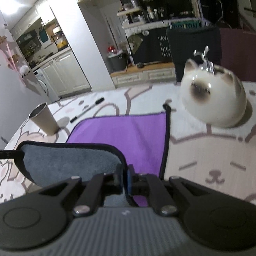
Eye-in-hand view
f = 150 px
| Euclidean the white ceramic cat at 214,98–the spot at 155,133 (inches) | 6.0 |
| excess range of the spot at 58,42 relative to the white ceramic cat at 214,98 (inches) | 73.1 |
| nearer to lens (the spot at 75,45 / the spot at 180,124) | spot at 180,124 |
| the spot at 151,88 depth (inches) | 18.7 |
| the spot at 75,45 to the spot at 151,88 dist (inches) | 77.0 |
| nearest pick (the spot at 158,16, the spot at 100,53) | spot at 158,16 |
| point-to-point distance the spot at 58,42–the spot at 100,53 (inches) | 39.8 |
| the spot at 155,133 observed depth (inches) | 12.9 |
